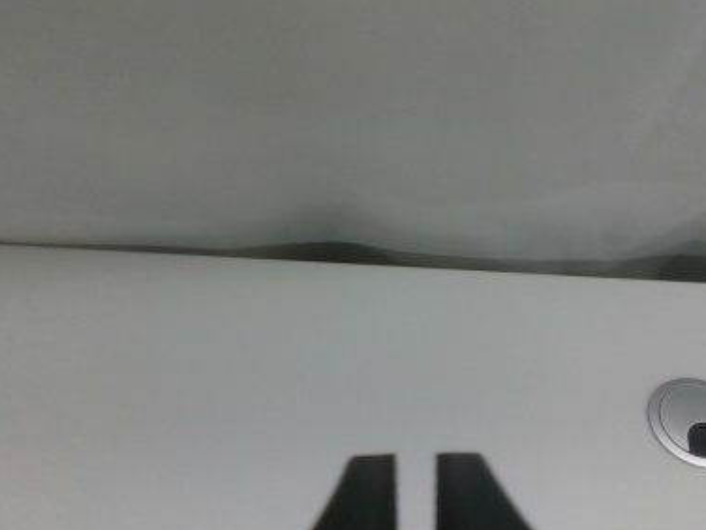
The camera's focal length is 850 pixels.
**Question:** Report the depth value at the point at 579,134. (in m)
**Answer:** ~0.483 m

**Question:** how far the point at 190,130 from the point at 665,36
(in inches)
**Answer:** ~9.9 in

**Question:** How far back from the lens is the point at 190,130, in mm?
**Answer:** ~465 mm

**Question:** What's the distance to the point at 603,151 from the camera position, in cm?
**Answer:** ~49.6 cm

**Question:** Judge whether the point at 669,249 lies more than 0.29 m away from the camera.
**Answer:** yes

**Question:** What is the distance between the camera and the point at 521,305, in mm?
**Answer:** ~518 mm

